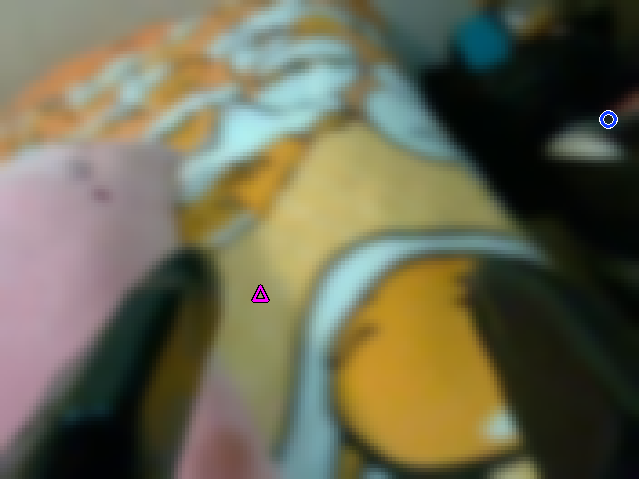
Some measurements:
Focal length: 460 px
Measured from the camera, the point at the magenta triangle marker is 27.8 cm away.
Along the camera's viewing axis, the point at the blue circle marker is 79.3 cm out.
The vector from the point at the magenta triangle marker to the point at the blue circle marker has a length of 77.9 cm.
